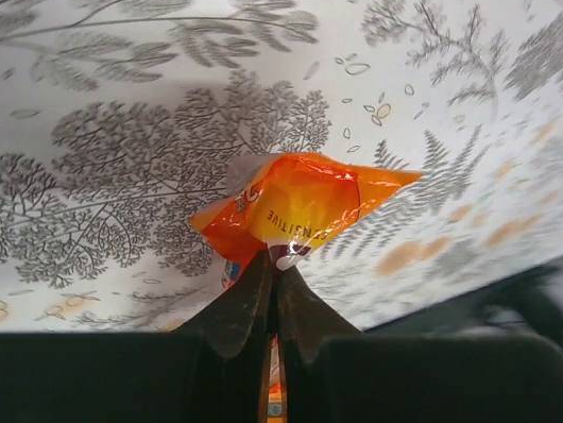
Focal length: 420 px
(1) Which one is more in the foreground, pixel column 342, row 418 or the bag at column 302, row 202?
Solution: Closer: pixel column 342, row 418
